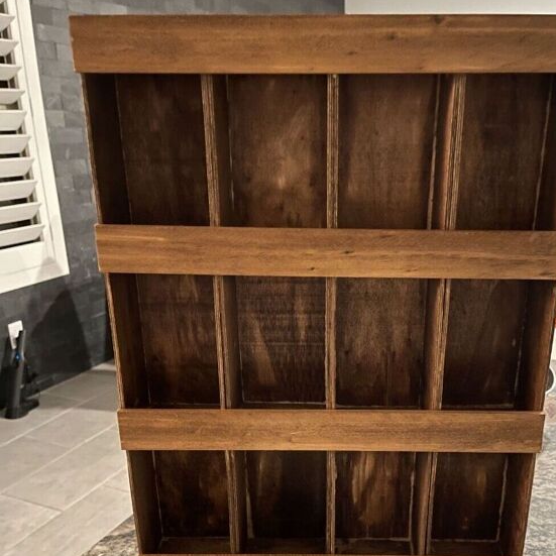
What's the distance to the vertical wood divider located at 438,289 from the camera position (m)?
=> 0.723m
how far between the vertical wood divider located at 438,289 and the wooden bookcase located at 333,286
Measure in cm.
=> 7.8cm
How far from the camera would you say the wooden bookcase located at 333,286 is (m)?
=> 0.728m
